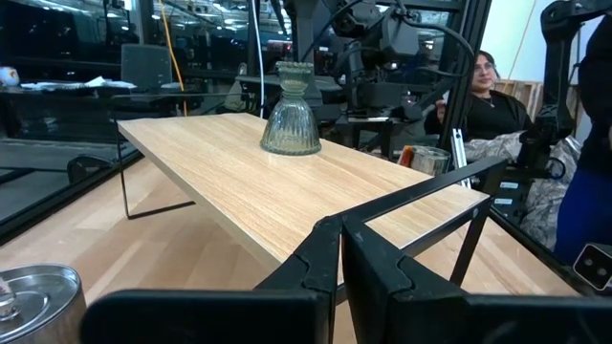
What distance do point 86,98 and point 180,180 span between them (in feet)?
7.184

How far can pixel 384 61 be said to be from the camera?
1.531 feet

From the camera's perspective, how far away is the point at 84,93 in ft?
6.388

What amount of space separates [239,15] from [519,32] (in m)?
2.957

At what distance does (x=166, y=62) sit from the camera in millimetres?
3058

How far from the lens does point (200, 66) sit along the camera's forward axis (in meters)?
3.418

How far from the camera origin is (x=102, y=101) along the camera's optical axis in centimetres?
194.9

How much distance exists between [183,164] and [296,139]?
0.115 metres

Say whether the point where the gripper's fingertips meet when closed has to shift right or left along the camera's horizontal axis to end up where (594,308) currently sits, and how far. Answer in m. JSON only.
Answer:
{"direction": "right", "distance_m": 0.022}

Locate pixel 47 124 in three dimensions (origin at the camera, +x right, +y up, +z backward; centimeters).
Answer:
(-274.9, 52.9, -321.7)

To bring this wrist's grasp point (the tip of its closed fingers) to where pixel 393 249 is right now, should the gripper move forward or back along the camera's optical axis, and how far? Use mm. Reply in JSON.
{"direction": "back", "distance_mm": 32}

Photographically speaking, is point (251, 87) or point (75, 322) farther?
point (251, 87)

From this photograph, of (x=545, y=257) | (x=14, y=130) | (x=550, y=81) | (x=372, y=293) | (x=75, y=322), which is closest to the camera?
(x=372, y=293)

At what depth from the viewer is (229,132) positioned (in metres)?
0.389

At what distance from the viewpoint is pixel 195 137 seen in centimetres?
35.8

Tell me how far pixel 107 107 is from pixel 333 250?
2.335m

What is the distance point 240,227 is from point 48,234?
0.385m

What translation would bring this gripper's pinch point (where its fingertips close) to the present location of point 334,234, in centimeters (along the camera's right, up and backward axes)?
(-0.3, 0.2, 2.2)

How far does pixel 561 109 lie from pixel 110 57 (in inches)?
154.68

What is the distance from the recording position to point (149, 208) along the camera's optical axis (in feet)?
1.624

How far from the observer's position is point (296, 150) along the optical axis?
12.72 inches

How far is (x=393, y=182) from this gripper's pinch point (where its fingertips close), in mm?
170

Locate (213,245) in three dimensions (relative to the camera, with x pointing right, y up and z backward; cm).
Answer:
(-12.9, -9.5, -41.8)

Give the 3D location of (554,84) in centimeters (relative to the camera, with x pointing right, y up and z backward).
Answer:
(57.2, 21.1, -71.3)

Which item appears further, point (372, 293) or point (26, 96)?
point (26, 96)

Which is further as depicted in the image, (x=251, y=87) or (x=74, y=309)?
(x=251, y=87)

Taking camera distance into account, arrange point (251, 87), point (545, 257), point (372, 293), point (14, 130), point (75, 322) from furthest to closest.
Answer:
point (14, 130), point (251, 87), point (545, 257), point (75, 322), point (372, 293)
